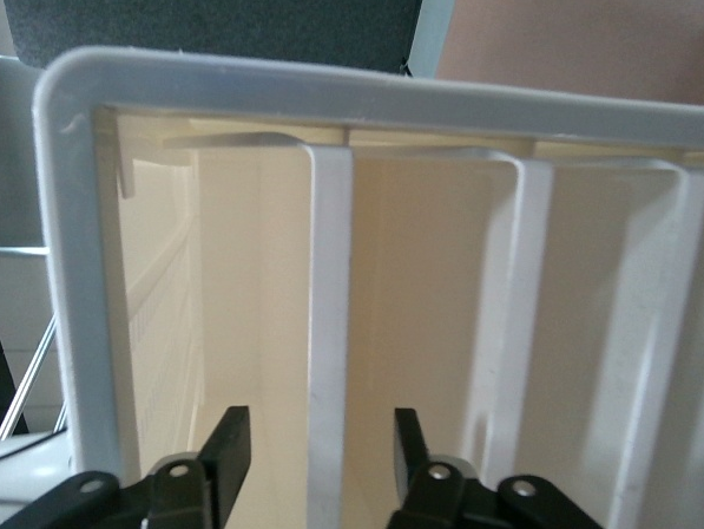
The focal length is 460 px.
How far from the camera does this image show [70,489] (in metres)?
0.104

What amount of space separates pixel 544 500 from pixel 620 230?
0.117m

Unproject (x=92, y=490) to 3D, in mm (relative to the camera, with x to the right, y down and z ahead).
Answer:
(-60, 52, 103)

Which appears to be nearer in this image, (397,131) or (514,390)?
(397,131)

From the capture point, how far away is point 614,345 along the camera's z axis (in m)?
0.189

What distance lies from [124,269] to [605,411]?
195 millimetres

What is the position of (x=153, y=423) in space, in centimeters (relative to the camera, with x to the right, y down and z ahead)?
(-7.6, 6.1, 17.3)

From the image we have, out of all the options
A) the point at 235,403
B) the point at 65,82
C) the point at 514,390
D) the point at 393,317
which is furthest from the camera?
the point at 235,403

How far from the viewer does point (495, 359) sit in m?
0.158

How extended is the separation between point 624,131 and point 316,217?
0.101m

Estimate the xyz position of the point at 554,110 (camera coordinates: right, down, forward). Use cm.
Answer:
(6.0, -4.5, 13.5)

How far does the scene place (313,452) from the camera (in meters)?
0.140

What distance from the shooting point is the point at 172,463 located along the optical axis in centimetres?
11.6

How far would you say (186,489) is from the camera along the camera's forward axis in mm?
106

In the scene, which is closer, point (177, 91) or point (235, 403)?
point (177, 91)

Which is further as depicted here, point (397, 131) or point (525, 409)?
point (525, 409)

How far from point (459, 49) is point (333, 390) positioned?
19.54 inches

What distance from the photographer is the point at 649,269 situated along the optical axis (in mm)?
177

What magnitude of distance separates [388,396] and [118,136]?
6.58 inches

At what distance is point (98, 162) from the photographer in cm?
10.8

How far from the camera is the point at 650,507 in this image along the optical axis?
0.229 metres

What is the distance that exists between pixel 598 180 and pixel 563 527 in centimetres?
12.1

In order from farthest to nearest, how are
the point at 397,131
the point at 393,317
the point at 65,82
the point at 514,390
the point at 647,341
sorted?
the point at 393,317, the point at 647,341, the point at 514,390, the point at 397,131, the point at 65,82
